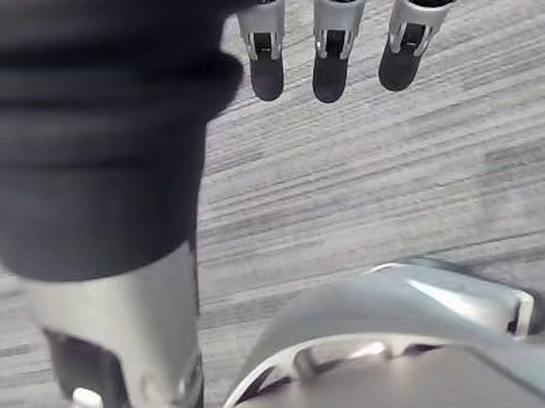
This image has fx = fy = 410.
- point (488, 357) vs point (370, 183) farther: point (370, 183)
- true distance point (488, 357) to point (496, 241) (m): 0.510
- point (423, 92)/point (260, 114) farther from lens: point (260, 114)
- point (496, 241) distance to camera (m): 0.519
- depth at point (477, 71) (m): 0.551
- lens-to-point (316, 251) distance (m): 0.616
